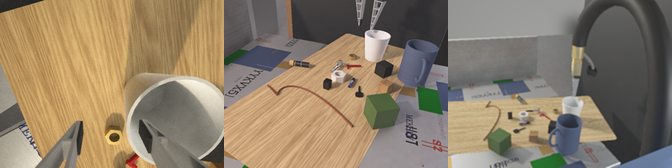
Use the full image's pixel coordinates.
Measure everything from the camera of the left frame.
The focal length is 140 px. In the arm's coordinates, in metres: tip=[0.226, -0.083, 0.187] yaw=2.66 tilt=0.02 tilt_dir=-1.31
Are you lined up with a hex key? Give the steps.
Hex key: at (132, 160)
Where the gripper would land: (105, 90)
Error right in the image ≈ 0.043 m
Error up in the image ≈ -0.122 m
Image right, in the arm's axes = (cos(yaw), sin(yaw)) = (cos(2.66), sin(2.66)) = (-0.886, 0.463)
Image up, in the arm's axes = (-sin(yaw), cos(yaw)) = (-0.463, -0.886)
Move = error right * image right + error up * image up = 0.043 * (-0.886, 0.463) + (-0.122) * (-0.463, -0.886) = (0.018, 0.128) m
Target = tip + move = (0.226, -0.083) + (0.018, 0.128) = (0.244, 0.045) m
Distance to move = sqrt(0.018^2 + 0.128^2) = 0.129 m
Lined up (within 0.02 m)? 0.129 >= 0.02, so no
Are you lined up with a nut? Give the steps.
Nut: at (115, 138)
Where the gripper would land: (105, 90)
Error right in the image ≈ 0.014 m
Error up in the image ≈ -0.079 m
Image right, in the arm's axes = (cos(yaw), sin(yaw)) = (cos(2.66), sin(2.66)) = (-0.886, 0.463)
Image up, in the arm's axes = (-sin(yaw), cos(yaw)) = (-0.463, -0.886)
Move = error right * image right + error up * image up = 0.014 * (-0.886, 0.463) + (-0.079) * (-0.463, -0.886) = (0.024, 0.076) m
Target = tip + move = (0.226, -0.083) + (0.024, 0.076) = (0.250, -0.007) m
Distance to move = sqrt(0.024^2 + 0.076^2) = 0.080 m
Lined up (within 0.02 m)? 0.080 >= 0.02, so no
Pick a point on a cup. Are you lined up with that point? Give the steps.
Cup: at (176, 111)
Where the gripper would land: (105, 90)
Error right in the image ≈ 0.087 m
Error up in the image ≈ -0.018 m
Image right, in the arm's axes = (cos(yaw), sin(yaw)) = (cos(2.66), sin(2.66)) = (-0.886, 0.463)
Image up, in the arm's axes = (-sin(yaw), cos(yaw)) = (-0.463, -0.886)
Move = error right * image right + error up * image up = 0.087 * (-0.886, 0.463) + (-0.018) * (-0.463, -0.886) = (-0.069, 0.056) m
Target = tip + move = (0.226, -0.083) + (-0.069, 0.056) = (0.157, -0.027) m
Distance to move = sqrt((-0.069)^2 + 0.056^2) = 0.089 m
Lined up (within 0.02 m)? 0.089 >= 0.02, so no
